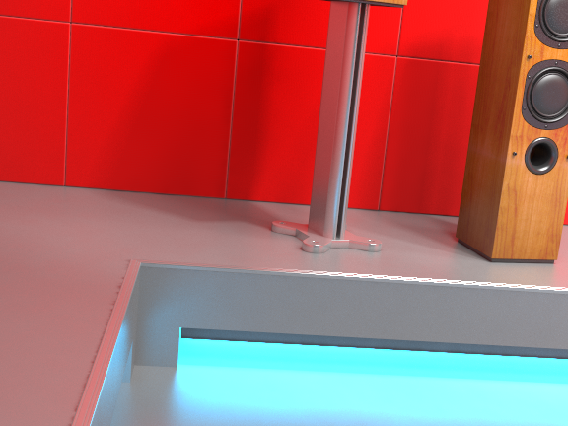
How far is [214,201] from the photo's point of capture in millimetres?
2757

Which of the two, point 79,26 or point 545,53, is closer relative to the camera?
point 545,53

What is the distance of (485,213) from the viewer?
2361 mm

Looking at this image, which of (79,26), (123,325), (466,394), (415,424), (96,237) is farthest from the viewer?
(79,26)

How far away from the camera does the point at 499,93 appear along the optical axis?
2310 mm

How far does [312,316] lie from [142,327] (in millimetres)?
398

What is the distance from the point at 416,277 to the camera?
212 cm

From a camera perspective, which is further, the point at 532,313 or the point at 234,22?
the point at 234,22

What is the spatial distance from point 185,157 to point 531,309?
1.20 meters

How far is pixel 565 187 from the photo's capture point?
232 centimetres

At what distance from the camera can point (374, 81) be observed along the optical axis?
9.05 feet

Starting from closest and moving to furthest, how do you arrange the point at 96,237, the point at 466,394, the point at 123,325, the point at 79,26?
the point at 123,325, the point at 466,394, the point at 96,237, the point at 79,26

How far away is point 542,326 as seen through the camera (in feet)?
6.99

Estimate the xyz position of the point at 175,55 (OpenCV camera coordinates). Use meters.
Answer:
(-0.33, -0.48, 2.70)

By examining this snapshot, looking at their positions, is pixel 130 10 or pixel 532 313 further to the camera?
pixel 130 10

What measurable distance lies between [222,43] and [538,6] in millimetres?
980

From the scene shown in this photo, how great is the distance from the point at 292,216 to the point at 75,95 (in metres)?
0.76

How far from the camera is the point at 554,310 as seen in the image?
2.12 m

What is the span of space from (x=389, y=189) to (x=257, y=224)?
0.54 m

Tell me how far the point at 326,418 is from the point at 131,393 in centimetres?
43

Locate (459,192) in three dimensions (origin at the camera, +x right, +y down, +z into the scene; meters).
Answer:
(0.58, -0.07, 2.86)

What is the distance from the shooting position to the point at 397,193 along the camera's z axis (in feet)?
9.34

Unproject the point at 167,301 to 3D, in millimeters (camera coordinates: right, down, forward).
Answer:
(-271, 206, 2048)
